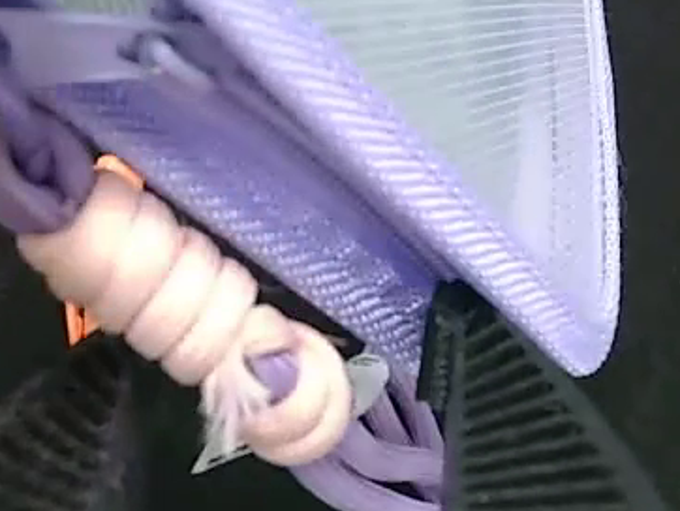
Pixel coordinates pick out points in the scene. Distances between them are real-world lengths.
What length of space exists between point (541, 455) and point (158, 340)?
0.150ft

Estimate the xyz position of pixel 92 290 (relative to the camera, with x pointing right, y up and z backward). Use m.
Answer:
(-0.030, -0.004, -0.100)

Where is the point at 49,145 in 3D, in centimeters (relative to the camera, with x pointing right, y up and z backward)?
(-3.3, 1.3, -9.5)

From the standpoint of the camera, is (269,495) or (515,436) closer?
(515,436)

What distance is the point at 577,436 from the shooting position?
97mm

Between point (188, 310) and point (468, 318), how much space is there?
4.0 cm

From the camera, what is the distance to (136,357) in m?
0.109

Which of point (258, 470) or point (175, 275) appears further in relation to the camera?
point (258, 470)

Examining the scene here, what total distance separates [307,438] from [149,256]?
1.25 inches

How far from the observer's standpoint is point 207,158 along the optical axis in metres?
0.103

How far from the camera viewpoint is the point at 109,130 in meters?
0.096

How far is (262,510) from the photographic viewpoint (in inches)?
7.01

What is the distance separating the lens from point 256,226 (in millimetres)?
109

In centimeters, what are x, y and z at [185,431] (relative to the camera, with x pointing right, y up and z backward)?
(-3.2, -3.6, -17.6)

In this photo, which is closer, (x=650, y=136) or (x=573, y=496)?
(x=573, y=496)

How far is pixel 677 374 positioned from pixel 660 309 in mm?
16

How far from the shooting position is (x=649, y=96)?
22.8 cm

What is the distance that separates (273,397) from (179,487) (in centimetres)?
7.5

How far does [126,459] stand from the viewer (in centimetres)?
10.0

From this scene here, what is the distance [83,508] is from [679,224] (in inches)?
7.01

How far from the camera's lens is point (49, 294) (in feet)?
0.566
